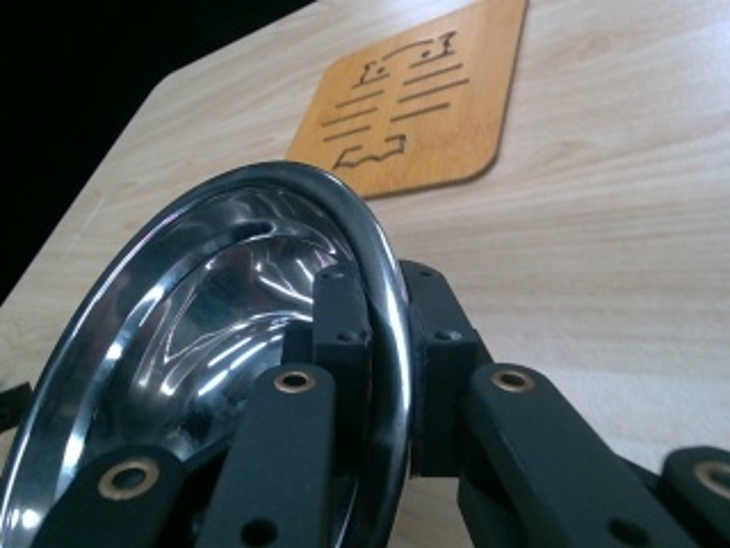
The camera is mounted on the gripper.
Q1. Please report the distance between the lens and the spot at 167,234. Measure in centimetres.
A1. 17.0 centimetres

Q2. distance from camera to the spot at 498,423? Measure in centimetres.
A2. 6.4 centimetres

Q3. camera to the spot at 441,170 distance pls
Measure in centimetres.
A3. 22.7 centimetres

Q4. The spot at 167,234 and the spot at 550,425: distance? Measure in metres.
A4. 0.145 metres

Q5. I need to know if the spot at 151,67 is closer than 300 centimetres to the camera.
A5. yes

